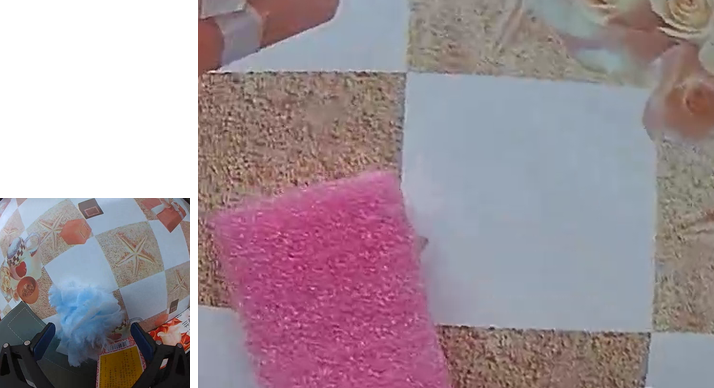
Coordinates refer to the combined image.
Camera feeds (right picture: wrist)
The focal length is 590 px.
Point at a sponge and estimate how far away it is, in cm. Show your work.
Location: (343, 328)
Opposite edges: (254, 362), (428, 317)
Size in pixels = √((428 − 254)² + (362 − 317)²) = 180 px
Real size ≈ 4.5 cm
Depth = focal length × real size / size in pixels = 590 × 4.5 / 180 = 14.8 cm
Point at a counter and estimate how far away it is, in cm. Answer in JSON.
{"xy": [519, 143], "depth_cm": 15.8}
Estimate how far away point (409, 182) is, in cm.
16.1
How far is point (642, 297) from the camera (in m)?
0.15
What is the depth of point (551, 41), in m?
0.16
